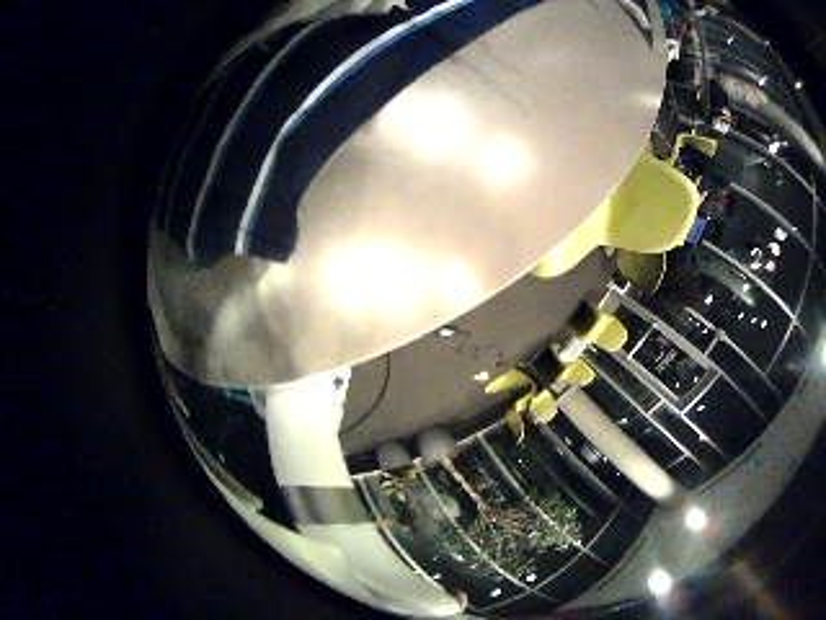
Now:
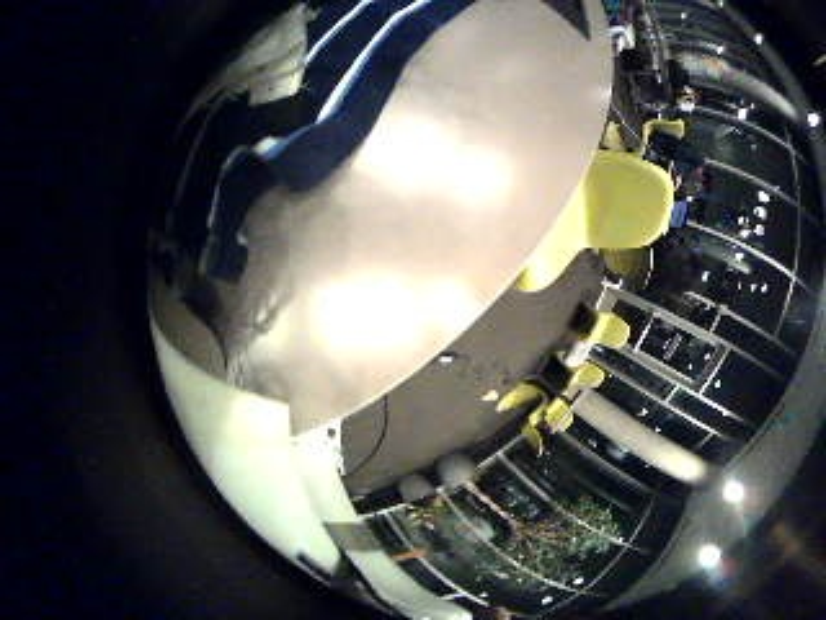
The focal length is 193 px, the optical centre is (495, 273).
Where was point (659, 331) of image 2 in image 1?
[654, 344]
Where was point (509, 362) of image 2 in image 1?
[506, 346]
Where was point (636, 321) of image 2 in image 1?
[634, 329]
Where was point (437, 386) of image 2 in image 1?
[434, 357]
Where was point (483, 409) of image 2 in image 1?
[473, 388]
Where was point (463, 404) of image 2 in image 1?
[454, 379]
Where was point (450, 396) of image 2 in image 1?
[444, 369]
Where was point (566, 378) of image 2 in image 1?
[557, 372]
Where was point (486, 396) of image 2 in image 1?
[478, 375]
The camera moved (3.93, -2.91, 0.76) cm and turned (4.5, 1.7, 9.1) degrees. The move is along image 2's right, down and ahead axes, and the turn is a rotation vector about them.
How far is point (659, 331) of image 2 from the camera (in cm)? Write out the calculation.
Match in image 1: (654, 344)
Lens distortion: too large to triangulate
Depth by eye ≈ 366.2 cm
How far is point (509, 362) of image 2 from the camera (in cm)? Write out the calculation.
Match in image 1: (506, 346)
Lens distortion: small
Corrected for the turn = (506, 346) rotated by (-4.5, -1.7, -9.1) degrees = (514, 361)
Disparity in x = 514 - 509 = 5 px, too small to triangulate
Depth by eye ≈ 187.8 cm
